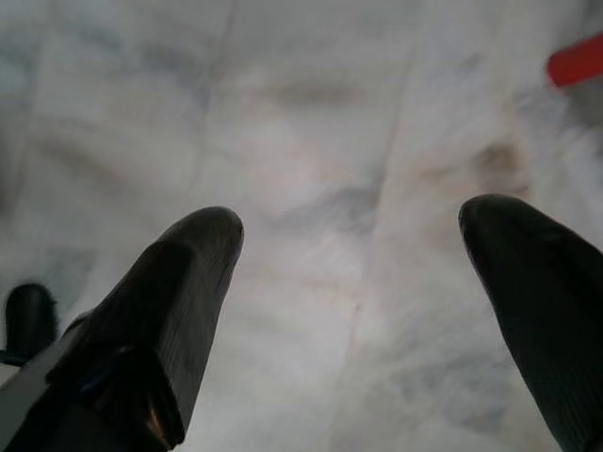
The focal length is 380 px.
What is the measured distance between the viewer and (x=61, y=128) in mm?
616

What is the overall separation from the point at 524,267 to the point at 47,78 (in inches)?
29.33

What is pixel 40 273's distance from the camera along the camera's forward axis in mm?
608

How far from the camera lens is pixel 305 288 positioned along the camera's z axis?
0.66 metres

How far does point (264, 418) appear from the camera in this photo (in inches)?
25.59

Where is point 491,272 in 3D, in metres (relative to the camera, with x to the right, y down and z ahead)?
(0.043, 0.012, 0.087)

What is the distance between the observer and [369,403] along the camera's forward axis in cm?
67.4

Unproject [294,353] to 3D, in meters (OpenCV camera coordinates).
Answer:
(-0.014, 0.231, 0.659)

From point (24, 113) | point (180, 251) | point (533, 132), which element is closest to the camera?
point (180, 251)

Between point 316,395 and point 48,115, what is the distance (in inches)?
25.41

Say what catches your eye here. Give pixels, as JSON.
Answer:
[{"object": "marble floor", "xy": [311, 121]}]

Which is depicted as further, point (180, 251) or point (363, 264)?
point (363, 264)

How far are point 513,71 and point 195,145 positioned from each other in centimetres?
64.1

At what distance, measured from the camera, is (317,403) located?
26.10 inches

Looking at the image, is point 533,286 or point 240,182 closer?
point 533,286

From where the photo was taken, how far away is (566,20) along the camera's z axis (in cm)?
80.4

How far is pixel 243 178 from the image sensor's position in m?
0.65

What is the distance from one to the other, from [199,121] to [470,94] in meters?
0.51
